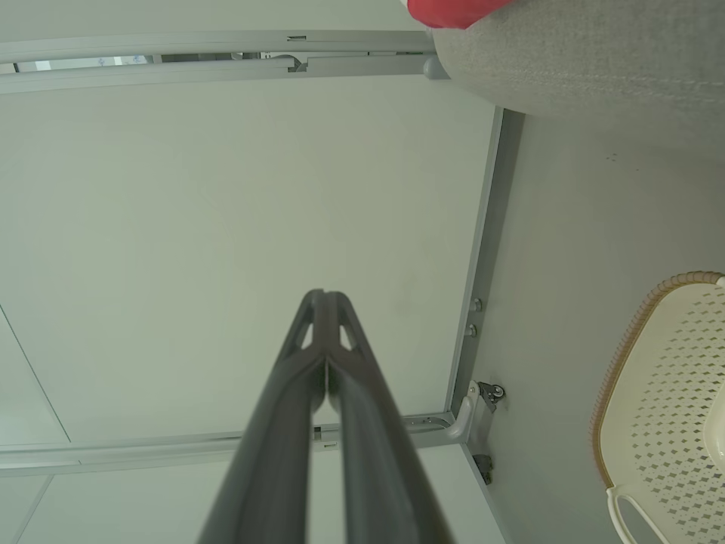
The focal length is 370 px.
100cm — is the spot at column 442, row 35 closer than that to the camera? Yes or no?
yes

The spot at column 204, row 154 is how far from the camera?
73.4cm

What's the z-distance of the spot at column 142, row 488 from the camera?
90.2cm

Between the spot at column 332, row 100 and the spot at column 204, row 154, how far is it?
28.6cm

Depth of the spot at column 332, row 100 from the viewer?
73.6cm

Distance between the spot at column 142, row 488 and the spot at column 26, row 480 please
35.8cm

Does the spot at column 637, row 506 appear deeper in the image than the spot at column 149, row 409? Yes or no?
no

